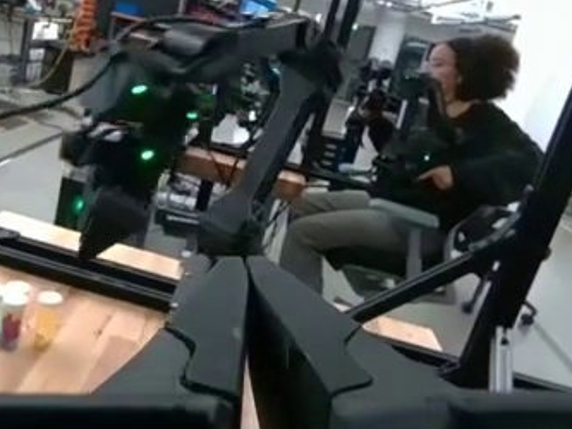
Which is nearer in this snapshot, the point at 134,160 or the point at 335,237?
the point at 134,160

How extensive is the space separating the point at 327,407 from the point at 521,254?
729 millimetres

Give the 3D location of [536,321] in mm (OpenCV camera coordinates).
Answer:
(1398, 602, 3417)

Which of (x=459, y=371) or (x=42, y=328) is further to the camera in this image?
(x=459, y=371)

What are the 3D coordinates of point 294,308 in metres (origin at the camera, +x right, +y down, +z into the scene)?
(0.001, 0.014, 0.084)

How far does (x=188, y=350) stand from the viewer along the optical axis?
68 millimetres

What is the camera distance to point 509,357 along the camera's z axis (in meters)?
0.760

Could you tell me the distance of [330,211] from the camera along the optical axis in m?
1.892

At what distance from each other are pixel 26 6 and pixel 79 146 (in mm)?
4922

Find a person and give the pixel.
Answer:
(444, 148)

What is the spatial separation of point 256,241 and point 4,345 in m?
0.330

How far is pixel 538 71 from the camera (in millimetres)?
4610

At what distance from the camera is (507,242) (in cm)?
73.5

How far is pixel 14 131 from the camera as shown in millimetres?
4196

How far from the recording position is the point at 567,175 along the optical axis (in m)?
0.708

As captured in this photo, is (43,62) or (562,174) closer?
(562,174)

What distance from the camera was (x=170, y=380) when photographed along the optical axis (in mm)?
61

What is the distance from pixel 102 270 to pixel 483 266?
0.515 metres
